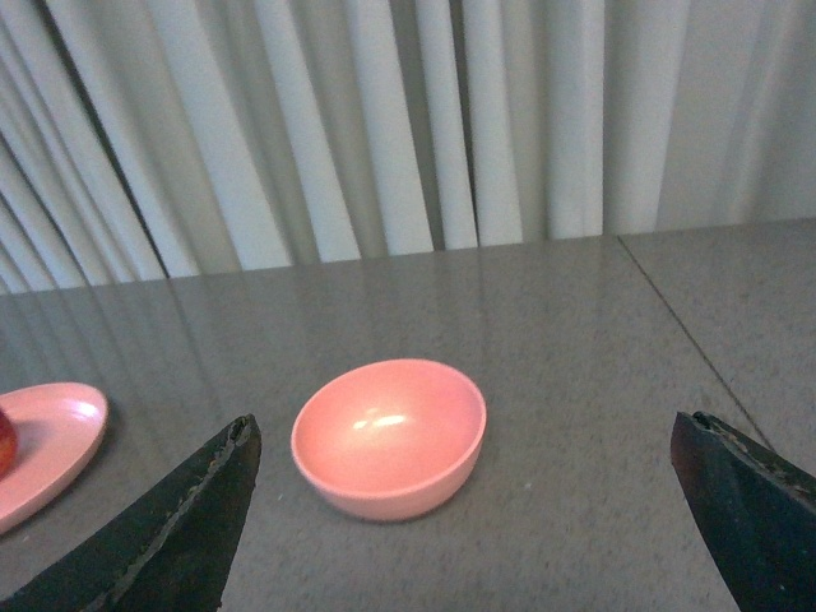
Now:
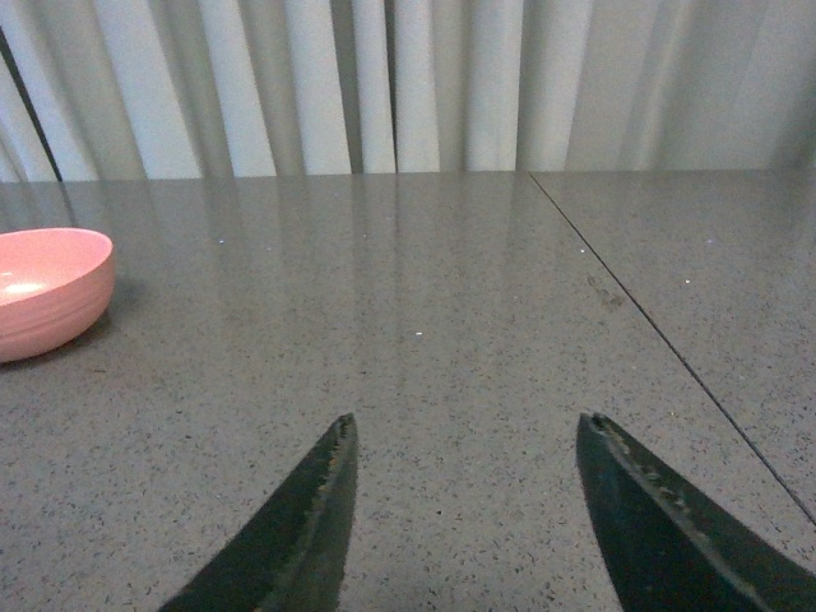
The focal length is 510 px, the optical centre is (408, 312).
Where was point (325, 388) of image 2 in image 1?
[436, 557]
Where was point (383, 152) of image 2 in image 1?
[463, 227]
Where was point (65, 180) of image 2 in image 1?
[172, 277]
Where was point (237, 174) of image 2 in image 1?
[324, 258]
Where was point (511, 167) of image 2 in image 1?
[598, 232]
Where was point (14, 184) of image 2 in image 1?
[131, 284]
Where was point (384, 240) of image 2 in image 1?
[475, 344]
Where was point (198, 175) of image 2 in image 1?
[288, 263]
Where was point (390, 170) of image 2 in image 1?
[472, 244]
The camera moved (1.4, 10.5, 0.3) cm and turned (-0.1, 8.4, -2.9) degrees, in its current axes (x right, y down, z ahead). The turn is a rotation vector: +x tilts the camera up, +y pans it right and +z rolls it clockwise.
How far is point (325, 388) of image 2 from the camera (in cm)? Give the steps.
In image 1: (436, 557)
Lens distortion: small
With the camera's turn undone = (436, 557) rotated by (0.1, -8.4, 2.9) degrees = (349, 556)
Parallax in y = 556 - 388 = 168 px
Pixels from centre = 556 - 312 = 244 px
Depth = (focal length * move down - pixels from centre * move ahead) / parallax = (510 * 10.5 - 244 * 0.3) / 168 = (5355 - 73.2) / 168 = 5281.8 / 168 = 31.4 cm
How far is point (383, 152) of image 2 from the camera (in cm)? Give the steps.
In image 1: (463, 227)
Lens distortion: small
With the camera's turn undone = (463, 227) rotated by (0.1, -8.4, 2.9) degrees = (392, 228)
Parallax in y = 228 - 152 = 76 px
Pixels from centre = 228 - 312 = -84 px
Depth = (focal length * move down - pixels from centre * move ahead) / parallax = (510 * 10.5 - (-84) * 0.3) / 76 = (5355 - (-25.2)) / 76 = 5380.2 / 76 = 70.8 cm
